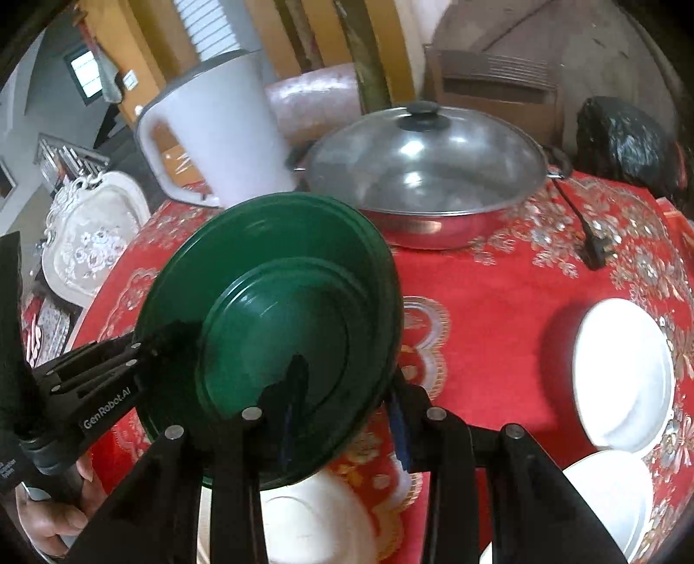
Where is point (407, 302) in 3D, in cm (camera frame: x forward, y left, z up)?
(24.0, -5.8, -0.7)

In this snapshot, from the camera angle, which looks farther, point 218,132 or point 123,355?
point 218,132

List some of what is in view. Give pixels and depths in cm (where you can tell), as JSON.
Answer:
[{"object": "lidded steel pan", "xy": [425, 174], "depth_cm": 31.4}, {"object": "black power plug", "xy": [594, 256]}, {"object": "cream bowl", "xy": [317, 516], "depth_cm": 15.0}, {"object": "green bowl", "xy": [278, 321], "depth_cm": 18.3}]

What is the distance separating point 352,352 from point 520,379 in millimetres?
141

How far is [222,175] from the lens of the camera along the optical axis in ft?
0.990

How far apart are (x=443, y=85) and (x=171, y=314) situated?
739 millimetres

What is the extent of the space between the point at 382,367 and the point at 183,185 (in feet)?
4.315

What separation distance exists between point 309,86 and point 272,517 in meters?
0.953

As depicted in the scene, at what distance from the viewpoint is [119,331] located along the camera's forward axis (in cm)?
33.5

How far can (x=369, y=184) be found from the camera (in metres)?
0.317

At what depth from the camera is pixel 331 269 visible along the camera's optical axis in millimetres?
180

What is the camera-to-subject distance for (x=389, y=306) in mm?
106

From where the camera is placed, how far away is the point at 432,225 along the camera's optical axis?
19.8 cm

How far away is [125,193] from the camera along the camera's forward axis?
0.598 m

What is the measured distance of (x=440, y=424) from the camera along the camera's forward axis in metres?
0.071

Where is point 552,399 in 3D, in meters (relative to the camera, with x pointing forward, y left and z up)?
(0.154, -0.166, -0.083)

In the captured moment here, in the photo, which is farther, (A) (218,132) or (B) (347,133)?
(B) (347,133)

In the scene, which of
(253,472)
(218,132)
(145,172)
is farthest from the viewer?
(145,172)
